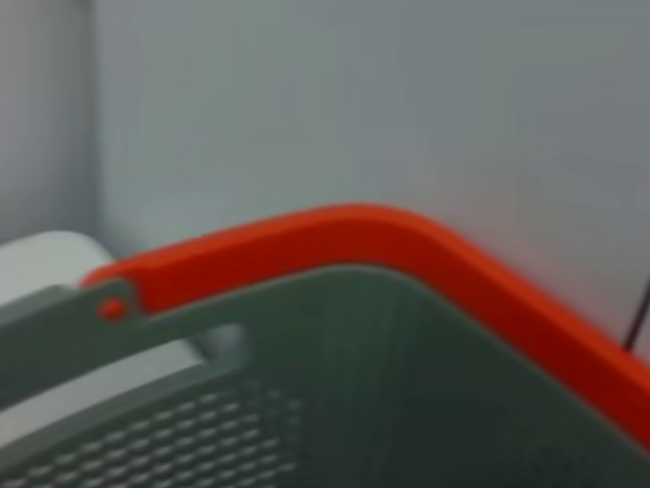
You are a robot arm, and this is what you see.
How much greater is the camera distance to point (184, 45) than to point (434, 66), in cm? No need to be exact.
15 centimetres

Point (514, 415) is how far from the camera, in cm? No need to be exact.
39 centimetres

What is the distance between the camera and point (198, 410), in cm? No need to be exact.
42 centimetres

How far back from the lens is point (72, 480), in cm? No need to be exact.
39 centimetres

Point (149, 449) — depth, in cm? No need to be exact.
41 centimetres

